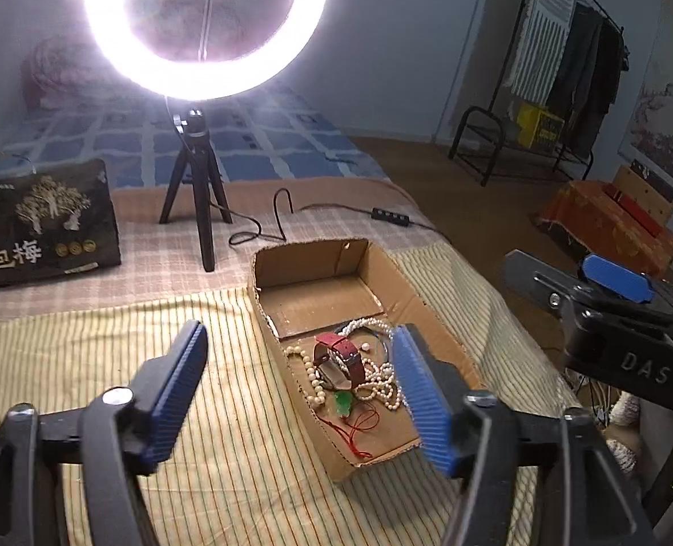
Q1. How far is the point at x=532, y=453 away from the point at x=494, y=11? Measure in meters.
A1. Approx. 2.504 meters

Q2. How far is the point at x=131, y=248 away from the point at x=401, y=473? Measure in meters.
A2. Approx. 0.431 meters

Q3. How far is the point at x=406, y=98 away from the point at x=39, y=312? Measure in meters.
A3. Approx. 2.071 meters

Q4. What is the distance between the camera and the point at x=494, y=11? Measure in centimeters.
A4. Approx. 162.6 centimeters

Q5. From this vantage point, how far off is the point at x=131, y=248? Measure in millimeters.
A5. Approx. 424 millimeters

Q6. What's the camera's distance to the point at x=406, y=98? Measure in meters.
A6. Approx. 1.886 meters

